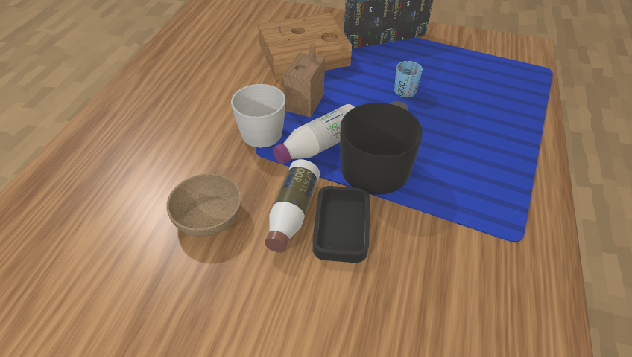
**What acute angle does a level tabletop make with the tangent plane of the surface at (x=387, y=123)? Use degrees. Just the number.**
88

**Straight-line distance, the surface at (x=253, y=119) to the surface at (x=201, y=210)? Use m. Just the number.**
0.157

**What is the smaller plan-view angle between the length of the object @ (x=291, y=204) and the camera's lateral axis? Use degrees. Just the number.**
75

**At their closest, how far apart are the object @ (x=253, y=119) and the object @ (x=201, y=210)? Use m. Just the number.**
0.093

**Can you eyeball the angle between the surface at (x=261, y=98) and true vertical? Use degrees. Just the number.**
7

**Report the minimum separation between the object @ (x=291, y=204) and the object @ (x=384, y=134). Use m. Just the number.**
0.036

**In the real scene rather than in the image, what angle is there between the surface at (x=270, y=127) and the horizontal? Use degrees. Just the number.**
83

